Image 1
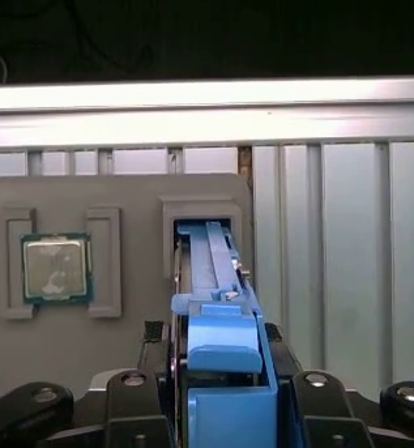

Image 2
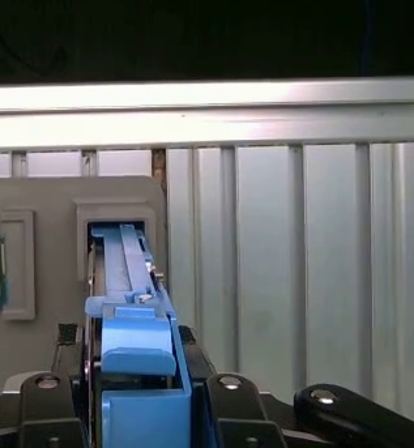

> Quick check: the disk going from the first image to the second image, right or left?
Left.
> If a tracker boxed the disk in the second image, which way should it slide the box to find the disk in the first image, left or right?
Right.
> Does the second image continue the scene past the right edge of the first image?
Yes.
